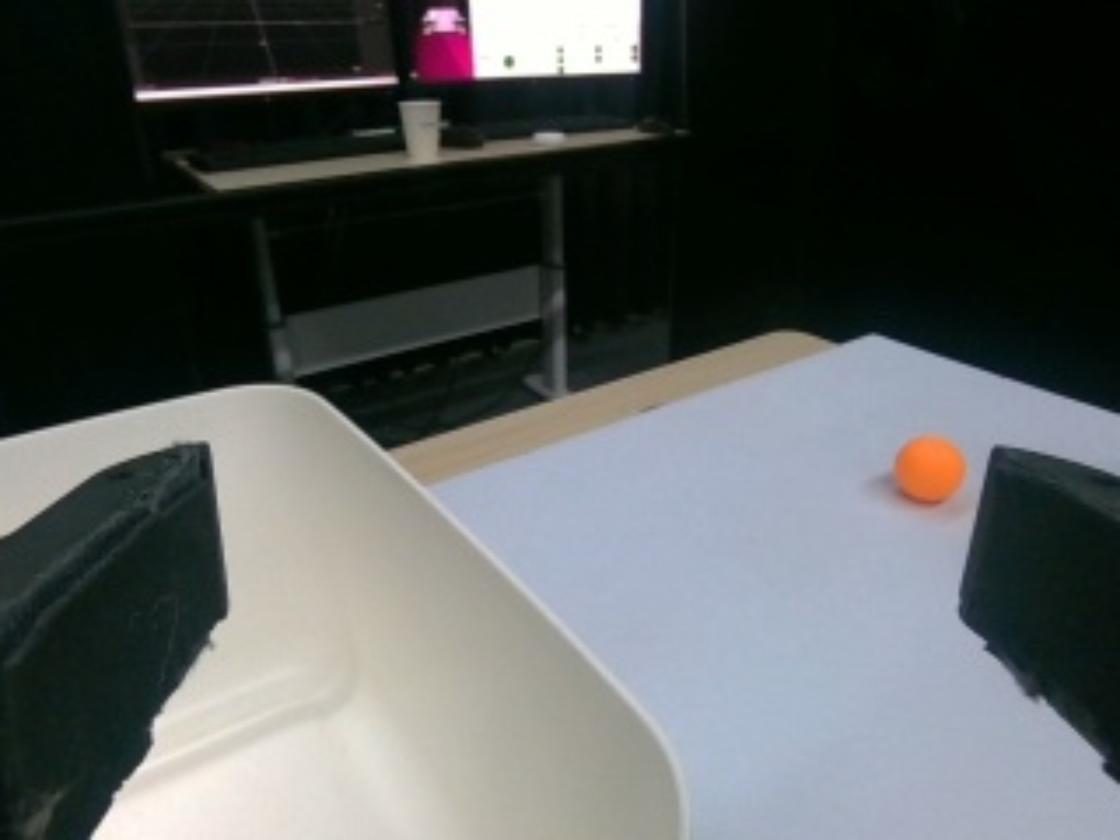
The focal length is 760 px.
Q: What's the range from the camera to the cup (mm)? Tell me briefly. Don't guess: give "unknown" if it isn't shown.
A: About 1446 millimeters from the camera.
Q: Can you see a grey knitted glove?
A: No
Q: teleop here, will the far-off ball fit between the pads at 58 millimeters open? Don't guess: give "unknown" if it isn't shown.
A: Yes
